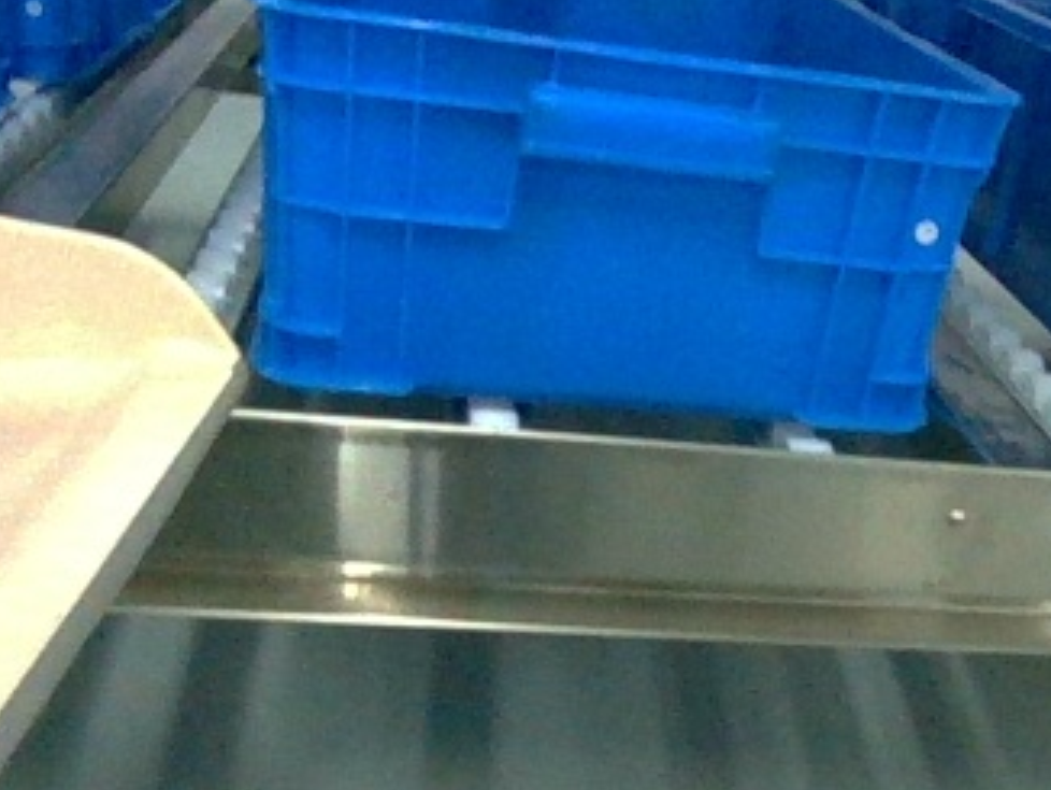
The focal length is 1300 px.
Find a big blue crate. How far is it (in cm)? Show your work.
Position in the image: (585, 162)
Edges: (270, 140), (971, 194)
Size in pixels = √((971 - 270)² + (194 - 140)²) = 703 px
Real size ≈ 31.1 cm
Distance from the camera = focal length × real size / size in pixels = 1300 × 31.1 / 703 = 57.5 cm
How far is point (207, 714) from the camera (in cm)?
81.6
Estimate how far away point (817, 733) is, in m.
0.873
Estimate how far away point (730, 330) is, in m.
0.614
